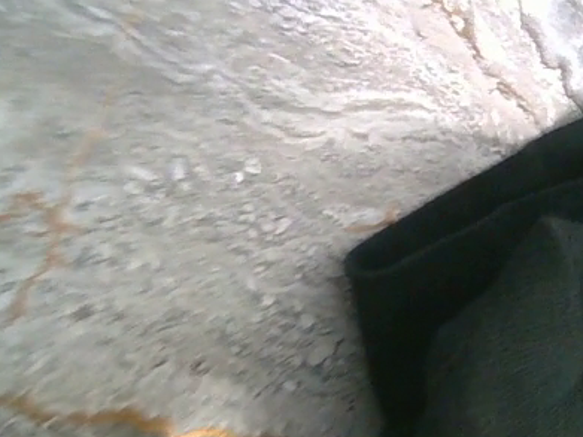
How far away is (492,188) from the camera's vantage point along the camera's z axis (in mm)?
136

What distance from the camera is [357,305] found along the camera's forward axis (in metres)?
0.118

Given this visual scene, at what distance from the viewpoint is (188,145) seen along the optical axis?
10.8 centimetres

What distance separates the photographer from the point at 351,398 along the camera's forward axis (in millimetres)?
121

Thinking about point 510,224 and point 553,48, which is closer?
point 510,224

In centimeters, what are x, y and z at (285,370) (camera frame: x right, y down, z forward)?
(-0.1, 3.0, 11.5)

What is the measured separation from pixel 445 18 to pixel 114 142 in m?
0.078

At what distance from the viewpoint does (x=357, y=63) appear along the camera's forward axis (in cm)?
12.3

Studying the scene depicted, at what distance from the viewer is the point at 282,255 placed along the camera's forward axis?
0.115m

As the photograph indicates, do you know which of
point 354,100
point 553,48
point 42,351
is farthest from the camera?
point 553,48

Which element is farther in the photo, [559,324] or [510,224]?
[510,224]

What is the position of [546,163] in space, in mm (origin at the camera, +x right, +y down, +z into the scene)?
(64, -14, 143)

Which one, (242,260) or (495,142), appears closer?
(242,260)

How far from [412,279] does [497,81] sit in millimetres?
59

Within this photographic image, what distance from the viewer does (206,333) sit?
0.356 feet

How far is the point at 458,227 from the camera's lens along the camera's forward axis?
129 millimetres

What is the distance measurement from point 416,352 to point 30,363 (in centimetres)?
6.9

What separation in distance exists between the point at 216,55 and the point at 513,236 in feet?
0.233

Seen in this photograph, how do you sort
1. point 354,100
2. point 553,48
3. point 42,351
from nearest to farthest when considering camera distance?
point 42,351
point 354,100
point 553,48

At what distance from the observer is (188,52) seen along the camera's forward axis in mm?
108

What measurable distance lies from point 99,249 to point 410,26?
0.261 ft

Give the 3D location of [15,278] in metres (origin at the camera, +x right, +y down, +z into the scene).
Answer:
(-0.043, 0.010, 0.096)
